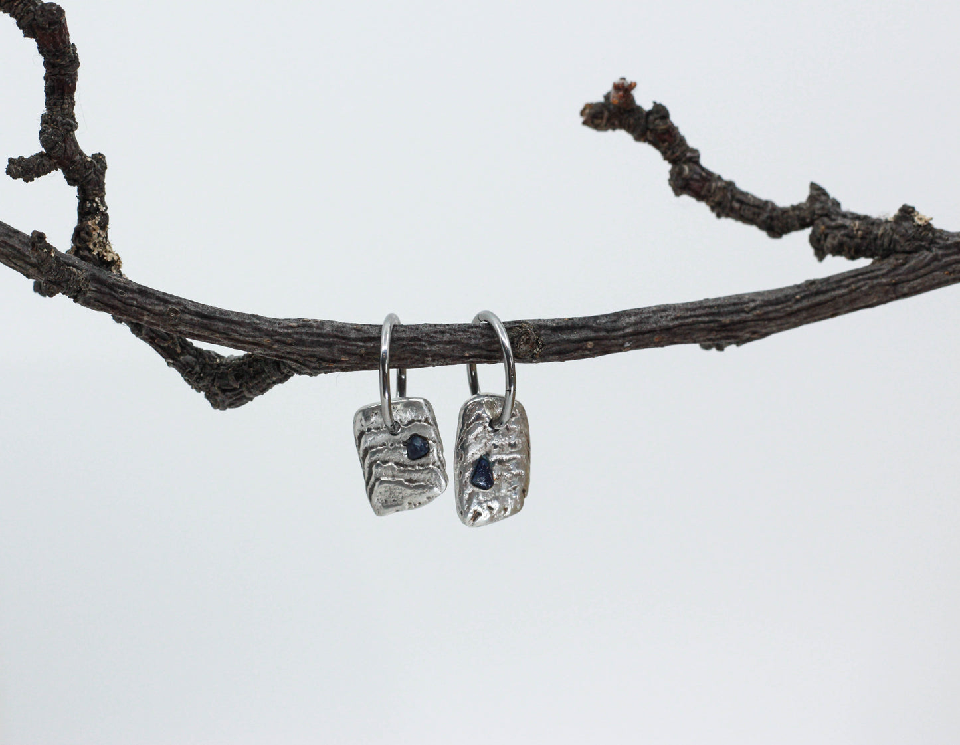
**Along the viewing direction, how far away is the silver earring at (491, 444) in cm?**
18.2 cm

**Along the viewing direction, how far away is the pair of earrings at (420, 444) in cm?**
18.0 cm

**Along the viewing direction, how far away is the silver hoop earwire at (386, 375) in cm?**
17.6 cm

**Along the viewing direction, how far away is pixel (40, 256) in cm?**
17.0 cm

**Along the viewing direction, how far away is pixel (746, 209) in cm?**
20.0 cm

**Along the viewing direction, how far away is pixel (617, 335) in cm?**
18.5 cm

